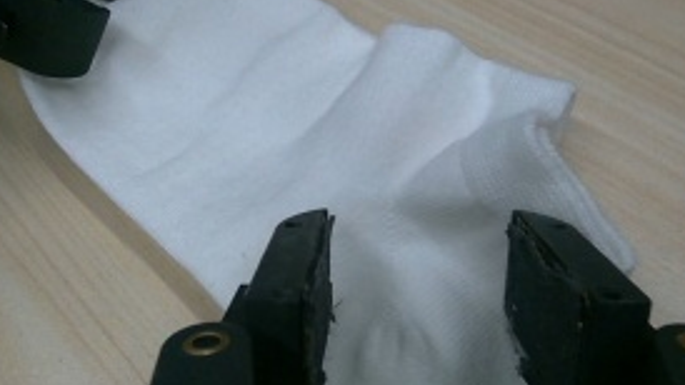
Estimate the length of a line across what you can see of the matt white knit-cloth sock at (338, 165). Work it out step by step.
True size ≈ 7.7 cm
Endpoints: (201, 281), (471, 54)
Apparent size = √((471 − 201)² + (281 − 54)²) = 353 px
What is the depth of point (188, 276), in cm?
12.1
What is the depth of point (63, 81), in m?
0.15
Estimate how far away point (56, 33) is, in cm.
13.1
